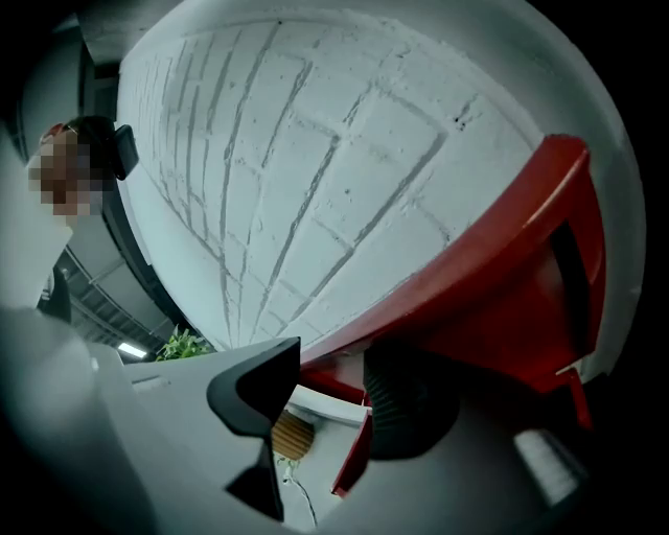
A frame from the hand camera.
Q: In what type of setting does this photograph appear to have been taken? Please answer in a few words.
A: An indoor room
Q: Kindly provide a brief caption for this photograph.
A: Fisheye view of a red object indoors
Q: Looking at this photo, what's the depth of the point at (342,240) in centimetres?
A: 15.5 centimetres
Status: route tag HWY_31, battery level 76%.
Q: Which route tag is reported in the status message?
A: The reported route tag is HWY_31.
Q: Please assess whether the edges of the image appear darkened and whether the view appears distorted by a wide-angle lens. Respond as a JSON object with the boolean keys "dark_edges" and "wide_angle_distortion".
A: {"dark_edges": true, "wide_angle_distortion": true}
